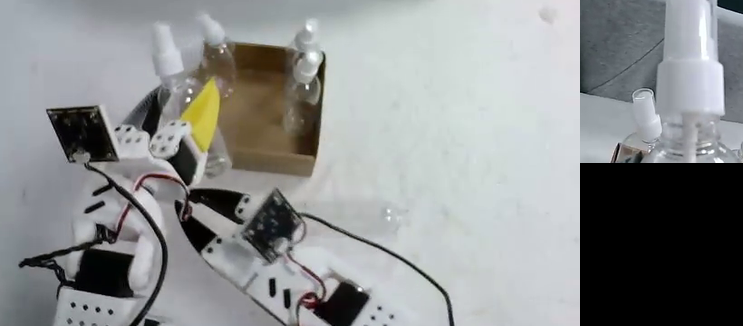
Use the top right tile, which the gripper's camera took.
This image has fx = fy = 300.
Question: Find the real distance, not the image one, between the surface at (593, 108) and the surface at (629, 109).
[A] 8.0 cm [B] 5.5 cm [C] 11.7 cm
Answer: [B]

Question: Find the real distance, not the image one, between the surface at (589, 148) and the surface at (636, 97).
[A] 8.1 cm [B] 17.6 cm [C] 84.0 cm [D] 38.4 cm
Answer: [B]

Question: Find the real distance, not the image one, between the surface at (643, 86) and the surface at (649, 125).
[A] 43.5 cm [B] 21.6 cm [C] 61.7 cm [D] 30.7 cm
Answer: [B]

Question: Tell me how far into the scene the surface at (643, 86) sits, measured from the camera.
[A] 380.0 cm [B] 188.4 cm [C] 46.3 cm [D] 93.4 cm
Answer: [C]

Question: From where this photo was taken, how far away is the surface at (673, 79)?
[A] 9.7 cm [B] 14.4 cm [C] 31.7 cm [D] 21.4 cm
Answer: [A]

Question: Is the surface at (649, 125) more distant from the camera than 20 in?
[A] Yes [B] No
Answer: [B]

